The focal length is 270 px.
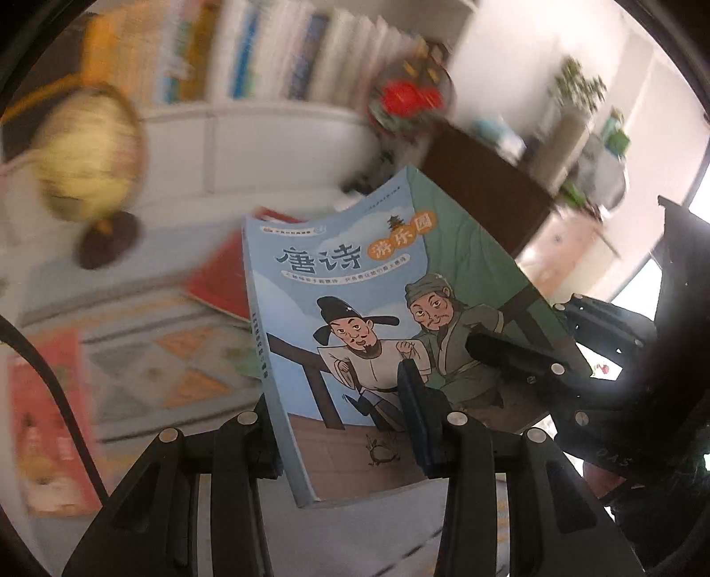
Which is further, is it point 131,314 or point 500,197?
point 500,197

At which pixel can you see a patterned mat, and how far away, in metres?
[168,355], 0.261 metres

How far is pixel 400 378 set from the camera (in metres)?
0.112

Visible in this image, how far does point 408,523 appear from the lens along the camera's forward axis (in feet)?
0.693

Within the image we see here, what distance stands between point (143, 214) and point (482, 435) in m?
0.576

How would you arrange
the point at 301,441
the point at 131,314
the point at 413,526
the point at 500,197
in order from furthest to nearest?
the point at 500,197 → the point at 131,314 → the point at 413,526 → the point at 301,441

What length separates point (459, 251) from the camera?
6.48 inches

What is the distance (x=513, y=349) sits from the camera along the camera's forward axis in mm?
112

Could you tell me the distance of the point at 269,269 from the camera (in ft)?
0.479

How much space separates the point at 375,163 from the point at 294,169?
0.610 ft

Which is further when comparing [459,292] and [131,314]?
[131,314]

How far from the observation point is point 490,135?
560 millimetres

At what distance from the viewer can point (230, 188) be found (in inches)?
19.35

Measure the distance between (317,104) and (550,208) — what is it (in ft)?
1.653

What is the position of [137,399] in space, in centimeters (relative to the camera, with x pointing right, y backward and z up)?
(-23.5, -21.4, -11.4)

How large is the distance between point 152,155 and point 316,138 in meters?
0.329

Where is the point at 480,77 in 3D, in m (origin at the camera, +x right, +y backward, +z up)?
(0.337, -0.485, 0.573)

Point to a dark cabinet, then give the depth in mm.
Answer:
(483, 190), 516 mm

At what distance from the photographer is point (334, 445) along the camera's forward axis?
0.279 ft
